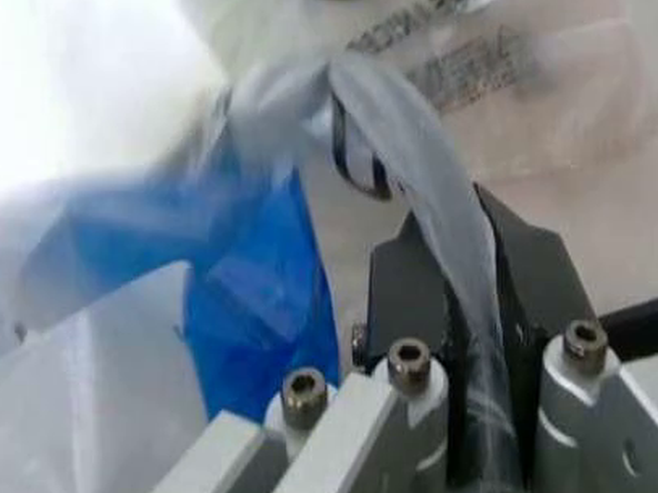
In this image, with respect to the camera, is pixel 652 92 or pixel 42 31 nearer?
pixel 652 92

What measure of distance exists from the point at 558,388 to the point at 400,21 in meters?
0.333

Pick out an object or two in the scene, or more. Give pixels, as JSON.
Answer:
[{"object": "twisted strip", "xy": [411, 152]}]

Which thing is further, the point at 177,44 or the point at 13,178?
the point at 13,178

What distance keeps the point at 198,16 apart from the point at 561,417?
415mm

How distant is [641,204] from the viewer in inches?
16.31

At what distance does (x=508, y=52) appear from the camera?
340mm

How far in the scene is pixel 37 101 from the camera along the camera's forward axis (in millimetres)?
610

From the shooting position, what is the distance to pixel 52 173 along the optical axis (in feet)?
2.185

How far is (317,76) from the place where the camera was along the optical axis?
0.153 metres

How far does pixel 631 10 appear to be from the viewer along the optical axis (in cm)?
28.0

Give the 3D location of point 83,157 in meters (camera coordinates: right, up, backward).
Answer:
(-0.276, 0.077, -0.634)

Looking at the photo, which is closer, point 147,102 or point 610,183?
point 610,183

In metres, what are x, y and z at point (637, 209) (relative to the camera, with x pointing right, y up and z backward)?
(0.262, 0.023, -0.416)

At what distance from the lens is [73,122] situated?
60.9 cm

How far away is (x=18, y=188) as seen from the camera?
704 mm

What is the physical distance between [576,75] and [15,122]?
1.990 feet

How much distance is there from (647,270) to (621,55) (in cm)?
21.3
